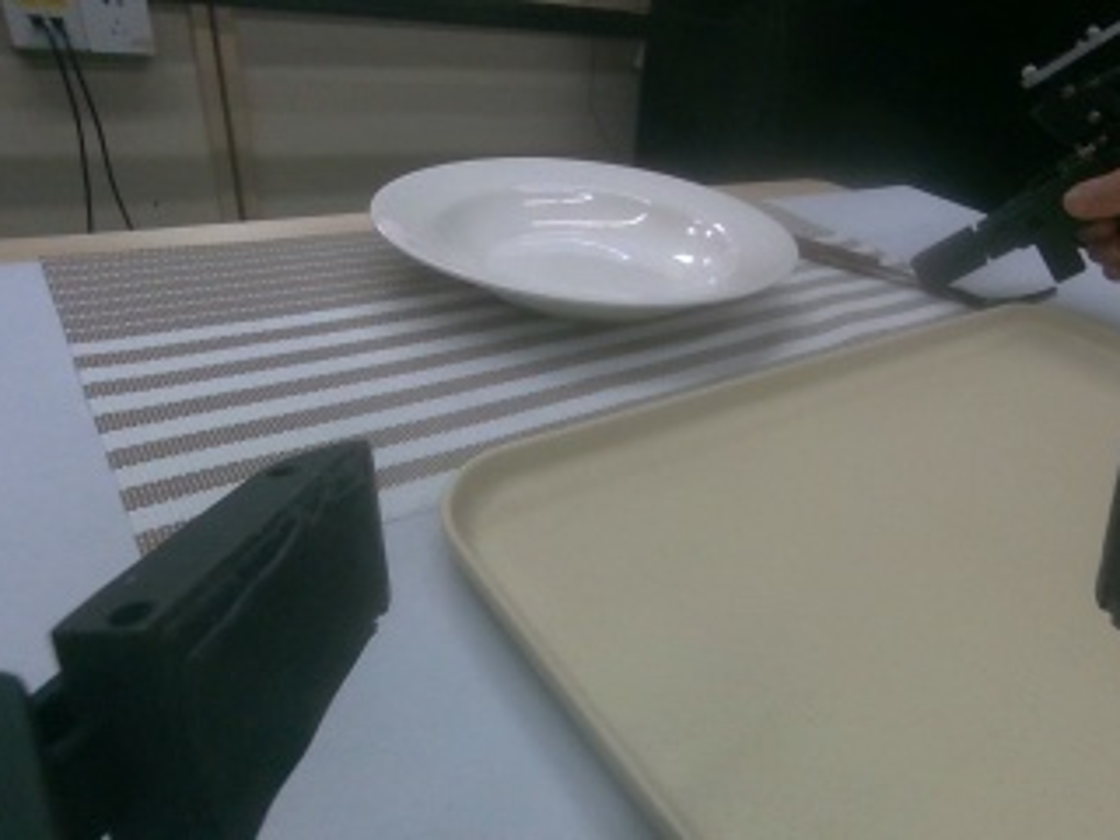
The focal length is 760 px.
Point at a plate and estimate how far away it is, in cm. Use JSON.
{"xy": [582, 225], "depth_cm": 45.0}
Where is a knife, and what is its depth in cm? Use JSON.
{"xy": [852, 260], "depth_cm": 49.8}
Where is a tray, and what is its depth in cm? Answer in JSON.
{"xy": [901, 579], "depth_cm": 23.5}
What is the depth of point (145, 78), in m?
1.198
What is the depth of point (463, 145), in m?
1.617
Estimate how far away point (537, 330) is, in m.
0.348
